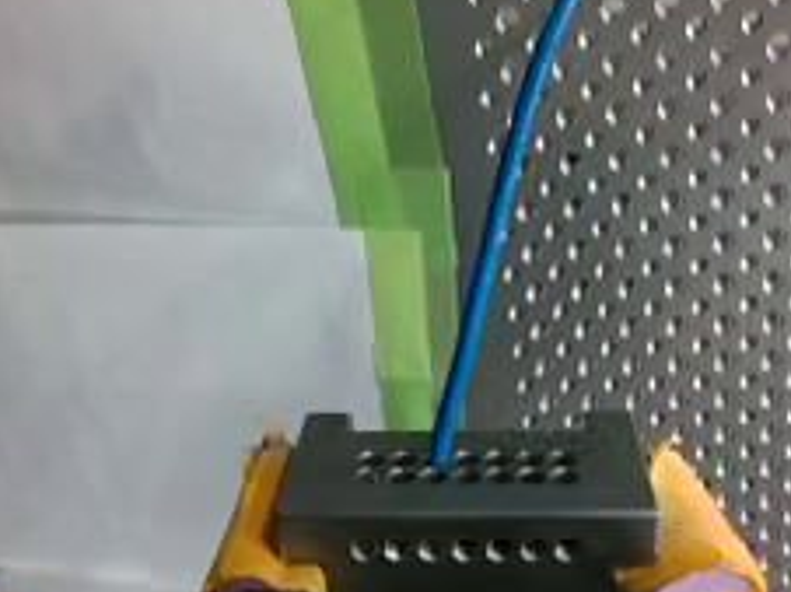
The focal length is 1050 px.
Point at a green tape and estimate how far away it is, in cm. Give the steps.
Position in the image: (355, 22)
Edge pixels: (330, 164), (440, 144)
Span in the image = √((440 − 330)² + (164 − 144)²) = 112 px
Physical span ≈ 4.8 cm
Depth = focal length × physical span / span in the image = 1050 × 4.8 / 112 = 45.0 cm
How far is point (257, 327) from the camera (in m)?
0.501
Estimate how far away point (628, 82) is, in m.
0.408
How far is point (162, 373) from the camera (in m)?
0.529
